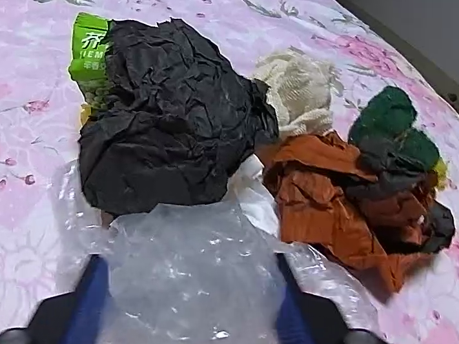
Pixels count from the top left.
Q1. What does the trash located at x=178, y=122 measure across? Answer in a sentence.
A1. Edge to edge, the trash located at x=178, y=122 spans 6.6 centimeters.

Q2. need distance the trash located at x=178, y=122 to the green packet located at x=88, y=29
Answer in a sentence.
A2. Measured in 3D, the distance from the trash located at x=178, y=122 to the green packet located at x=88, y=29 is 8.1 centimeters.

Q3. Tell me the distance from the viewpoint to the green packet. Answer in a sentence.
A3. The scene depth at the green packet is 17.0 centimeters.

